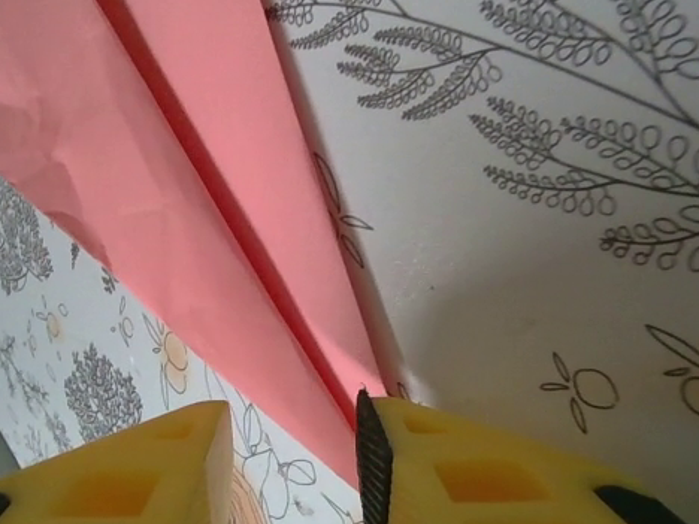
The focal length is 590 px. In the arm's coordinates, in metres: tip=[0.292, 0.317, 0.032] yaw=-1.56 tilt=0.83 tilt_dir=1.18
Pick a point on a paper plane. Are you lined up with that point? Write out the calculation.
Paper plane: at (154, 69)
Going straight down, the gripper lands at: (372, 384)
Gap right in the image ≈ -0.057 m
Gap up in the image ≈ 0.060 m
Image right, in the arm's axes = (cos(yaw), sin(yaw)) = (cos(-1.56), sin(-1.56)) = (0.011, -1.000)
Image up, in the arm's axes = (-sin(yaw), cos(yaw)) = (1.000, 0.011)
Move = gap right × image right + gap up × image up = -0.057 × (0.011, -1.000) + 0.060 × (1.000, 0.011) = (0.059, 0.058) m
Target = tip + move = (0.292, 0.317) + (0.059, 0.058) = (0.351, 0.375) m
Distance to move = √(0.059² + 0.058²) = 0.083 m
Lined up (within 0.02 m)? 0.083 ≥ 0.02, so no
